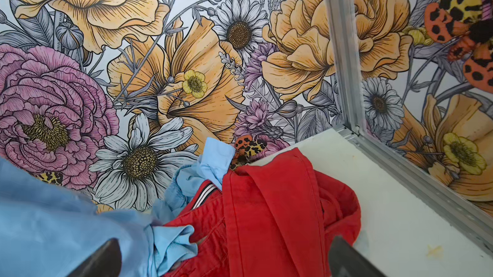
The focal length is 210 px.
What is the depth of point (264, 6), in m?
0.447
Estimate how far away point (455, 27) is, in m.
0.270
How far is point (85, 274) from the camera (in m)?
0.070
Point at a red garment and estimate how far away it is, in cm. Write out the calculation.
Position in the image: (268, 225)
Endpoints: (194, 227), (360, 227)
Size in pixels = 360 − 194 = 166 px
Actual size ≈ 24.2 cm
Distance from the camera = focal length × actual size / size in pixels = 210 × 24.2 / 166 = 30.6 cm
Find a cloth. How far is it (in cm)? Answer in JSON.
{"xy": [210, 167], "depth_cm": 45.9}
